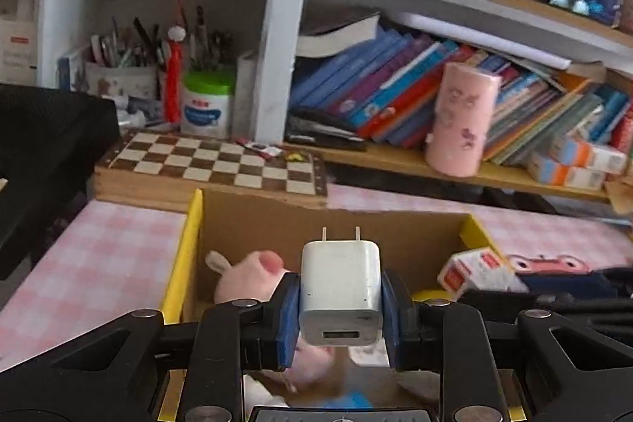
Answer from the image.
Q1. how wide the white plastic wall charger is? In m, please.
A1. Approximately 0.022 meters.

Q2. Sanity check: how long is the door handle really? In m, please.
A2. I can't spot any door handle.

